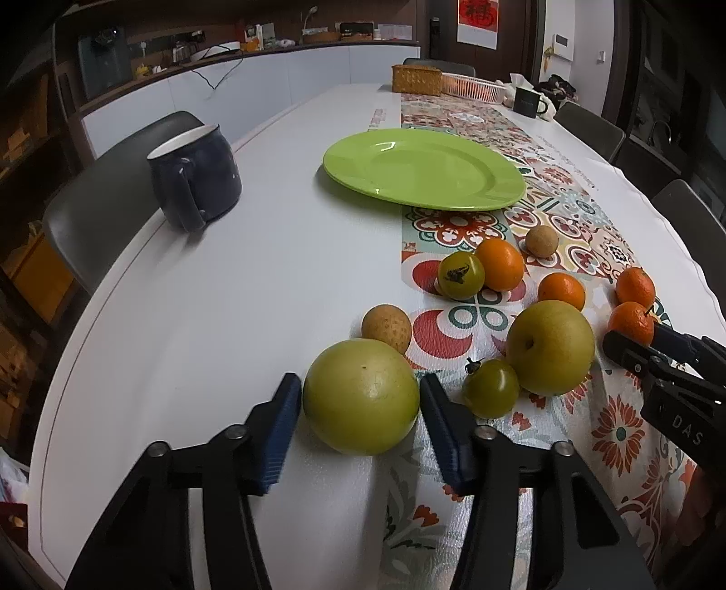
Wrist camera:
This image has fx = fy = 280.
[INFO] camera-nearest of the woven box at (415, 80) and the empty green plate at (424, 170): The empty green plate.
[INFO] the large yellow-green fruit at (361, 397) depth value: 92 millimeters.
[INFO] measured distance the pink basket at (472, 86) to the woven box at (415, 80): 197 millimeters.
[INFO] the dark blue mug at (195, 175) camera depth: 193 millimeters.
